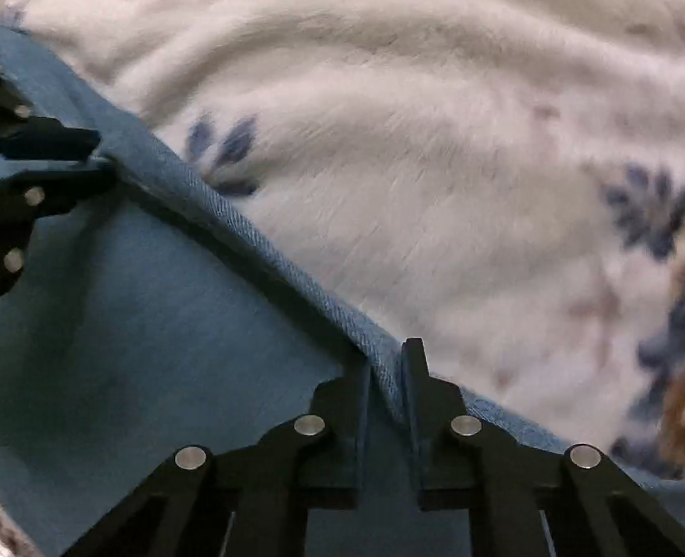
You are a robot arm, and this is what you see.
sensor-to-point (x=234, y=172) distance (metres): 0.13
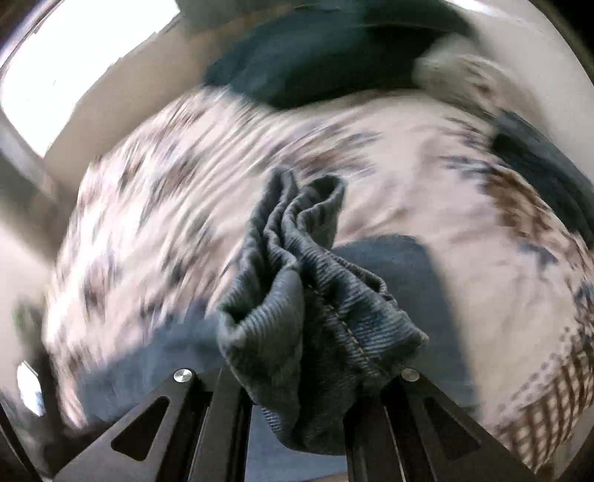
sensor-to-point (x=244, y=378) distance (metres): 0.06
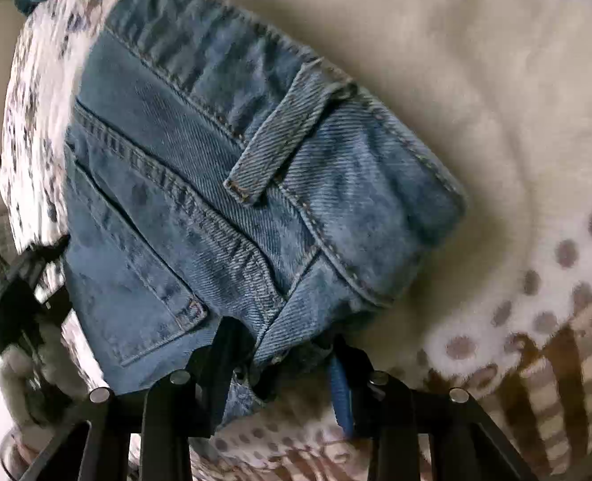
sensor-to-point (x=414, y=397) distance (metres): 0.06
